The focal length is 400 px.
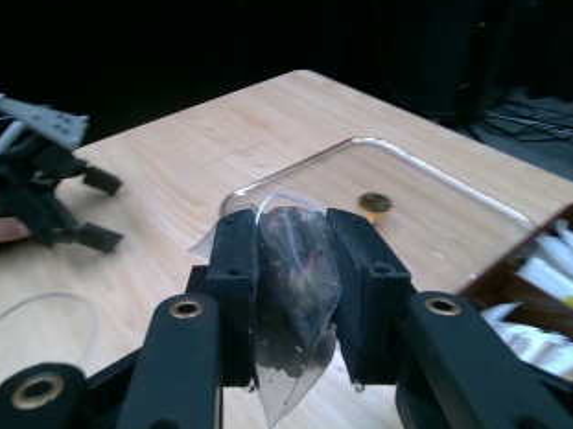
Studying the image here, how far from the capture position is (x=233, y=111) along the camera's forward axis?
60.5 cm

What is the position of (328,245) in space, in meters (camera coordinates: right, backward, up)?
(0.010, -0.098, -0.008)

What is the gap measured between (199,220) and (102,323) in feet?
0.474

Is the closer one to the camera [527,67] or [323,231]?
[323,231]

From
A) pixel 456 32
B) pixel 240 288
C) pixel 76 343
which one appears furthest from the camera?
pixel 456 32

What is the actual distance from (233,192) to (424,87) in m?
1.458

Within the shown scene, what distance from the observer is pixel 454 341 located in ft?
0.207

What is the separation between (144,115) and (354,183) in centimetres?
96.6

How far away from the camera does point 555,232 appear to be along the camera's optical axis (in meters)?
0.350

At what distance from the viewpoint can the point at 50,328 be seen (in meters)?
0.321

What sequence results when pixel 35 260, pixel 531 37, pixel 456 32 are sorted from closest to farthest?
pixel 35 260
pixel 456 32
pixel 531 37

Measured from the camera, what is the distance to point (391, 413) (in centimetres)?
27.7

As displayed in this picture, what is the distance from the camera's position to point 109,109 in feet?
3.760

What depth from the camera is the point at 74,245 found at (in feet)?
1.287

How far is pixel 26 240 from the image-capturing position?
0.396m

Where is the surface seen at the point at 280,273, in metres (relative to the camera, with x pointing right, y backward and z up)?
(-0.001, -0.093, -0.014)

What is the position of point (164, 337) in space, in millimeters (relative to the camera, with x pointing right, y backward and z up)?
(-19, -61, -19)

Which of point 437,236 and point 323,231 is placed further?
point 437,236

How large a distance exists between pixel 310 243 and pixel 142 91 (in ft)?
4.072

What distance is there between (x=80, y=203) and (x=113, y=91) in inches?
32.03

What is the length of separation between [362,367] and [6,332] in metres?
0.350

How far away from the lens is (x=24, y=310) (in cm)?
33.3
